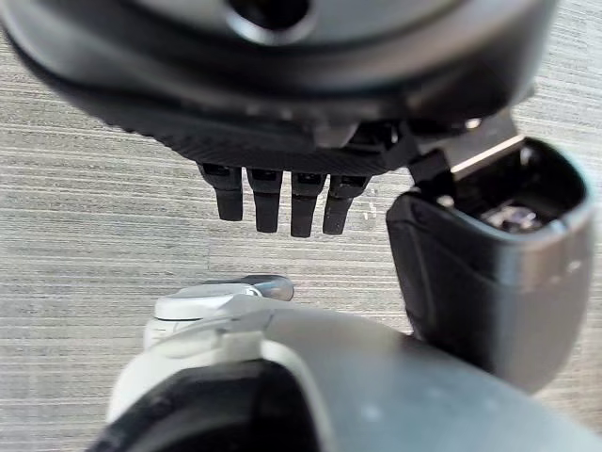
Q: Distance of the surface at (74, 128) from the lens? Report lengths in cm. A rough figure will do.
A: 52 centimetres
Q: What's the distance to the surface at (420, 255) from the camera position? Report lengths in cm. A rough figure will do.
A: 6 centimetres
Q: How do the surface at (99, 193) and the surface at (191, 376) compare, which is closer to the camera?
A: The surface at (191, 376)
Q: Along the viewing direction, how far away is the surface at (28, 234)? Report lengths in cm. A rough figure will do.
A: 52 centimetres
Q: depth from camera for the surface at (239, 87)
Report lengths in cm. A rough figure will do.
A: 5 centimetres
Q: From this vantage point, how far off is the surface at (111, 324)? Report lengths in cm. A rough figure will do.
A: 55 centimetres
